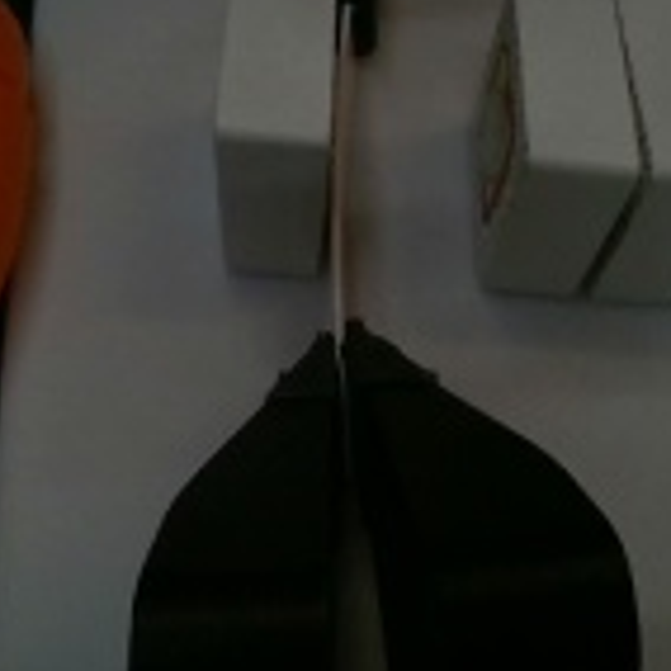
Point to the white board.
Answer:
(120, 659)

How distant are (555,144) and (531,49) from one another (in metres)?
0.017

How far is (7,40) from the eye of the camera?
6.01 inches

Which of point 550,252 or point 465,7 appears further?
point 465,7

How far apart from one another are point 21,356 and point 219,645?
0.098 metres

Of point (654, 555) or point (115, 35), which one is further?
point (115, 35)

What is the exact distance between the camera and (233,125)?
130 millimetres

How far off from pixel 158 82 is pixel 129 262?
1.52 inches

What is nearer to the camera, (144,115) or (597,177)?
(597,177)

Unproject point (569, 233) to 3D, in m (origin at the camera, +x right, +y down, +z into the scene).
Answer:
(0.047, -0.015, 0.148)

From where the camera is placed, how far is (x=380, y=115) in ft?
0.593

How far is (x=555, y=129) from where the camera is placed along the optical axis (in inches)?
5.40

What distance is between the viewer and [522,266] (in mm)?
156

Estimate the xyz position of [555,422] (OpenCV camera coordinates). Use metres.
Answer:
(0.046, 0.013, 0.158)

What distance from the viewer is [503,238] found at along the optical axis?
0.149m

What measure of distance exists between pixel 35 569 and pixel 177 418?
0.033 m

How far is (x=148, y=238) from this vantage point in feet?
0.537

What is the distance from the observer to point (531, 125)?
137 mm
